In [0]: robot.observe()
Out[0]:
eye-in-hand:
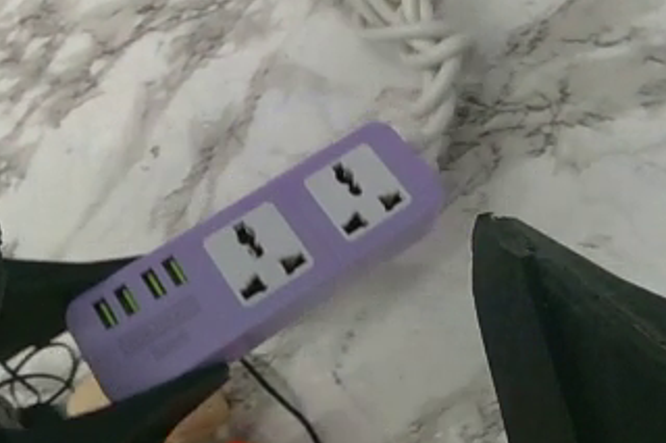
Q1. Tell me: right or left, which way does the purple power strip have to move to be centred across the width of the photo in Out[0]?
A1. right

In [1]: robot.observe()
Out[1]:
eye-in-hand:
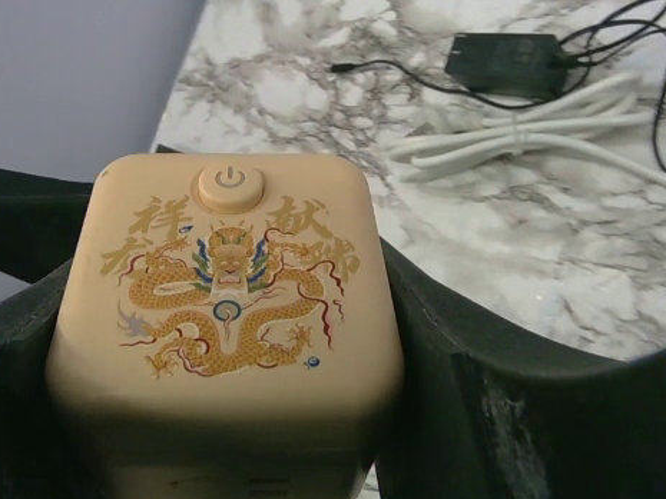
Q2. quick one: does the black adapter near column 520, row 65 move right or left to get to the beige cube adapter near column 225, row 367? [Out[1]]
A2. left

